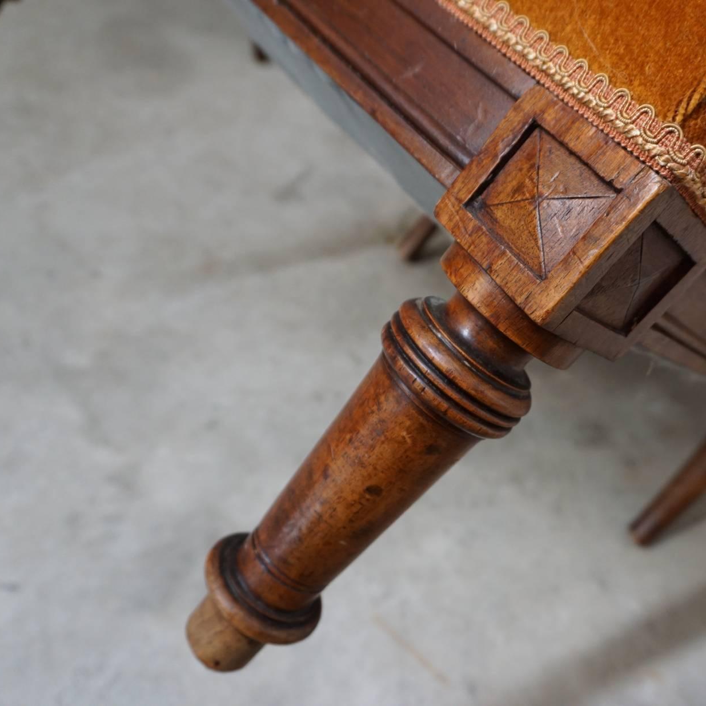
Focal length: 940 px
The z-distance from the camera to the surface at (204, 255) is 41.7 inches.
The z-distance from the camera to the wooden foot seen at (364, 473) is 16.1 inches.
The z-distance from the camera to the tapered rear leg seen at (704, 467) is 35.3 inches.
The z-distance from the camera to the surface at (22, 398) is 34.8 inches.
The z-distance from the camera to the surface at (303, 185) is 46.9 inches.
